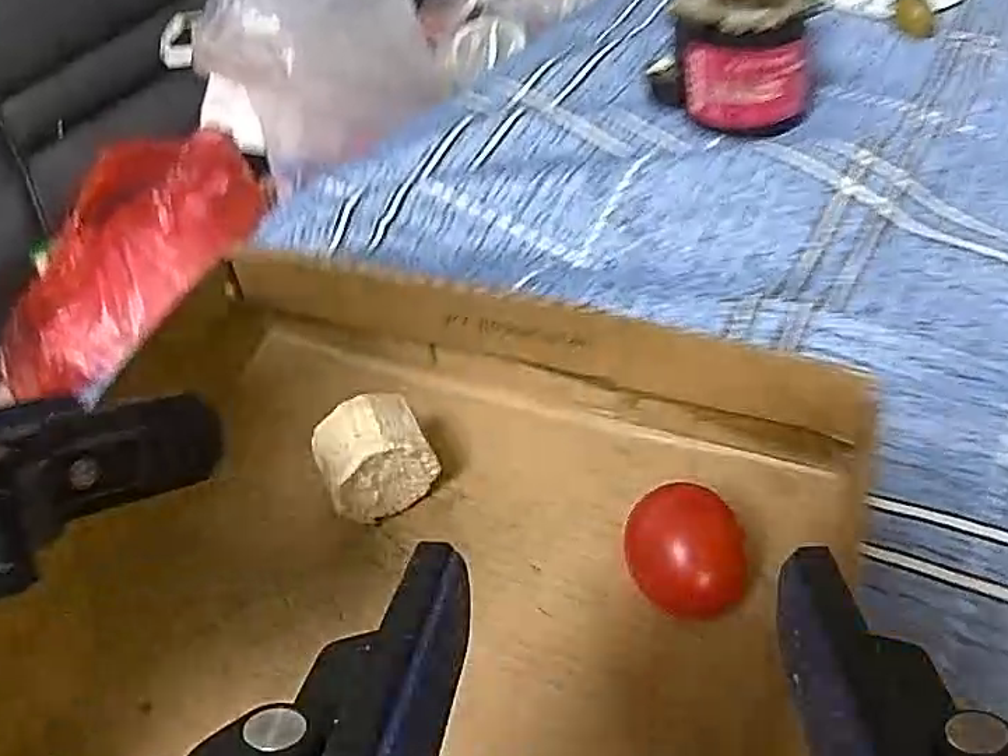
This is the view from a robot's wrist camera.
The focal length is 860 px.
Would pulling the red tomato near (681, 535) to the right bring it closer to the centre of the photo?
=> No.
Would the red tomato near (681, 535) appear on the right or left if this photo were shown unmirrored?
=> Right.
